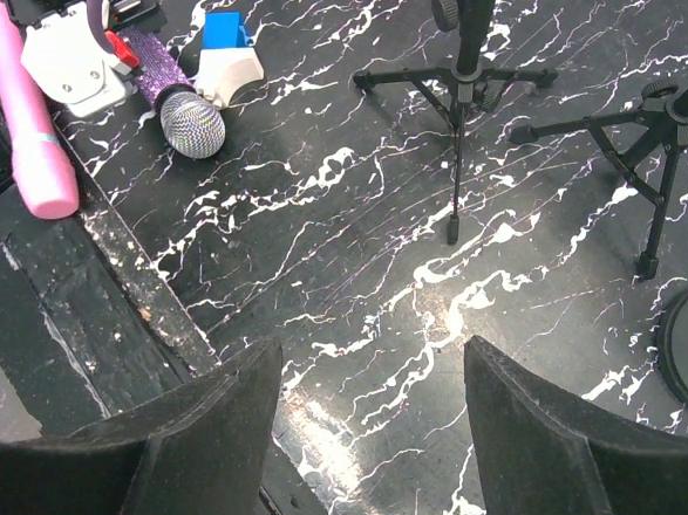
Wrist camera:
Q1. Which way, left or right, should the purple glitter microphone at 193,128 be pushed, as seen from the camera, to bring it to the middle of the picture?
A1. right

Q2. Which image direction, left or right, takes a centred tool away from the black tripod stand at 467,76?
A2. left

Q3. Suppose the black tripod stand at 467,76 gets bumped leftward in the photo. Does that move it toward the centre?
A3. yes

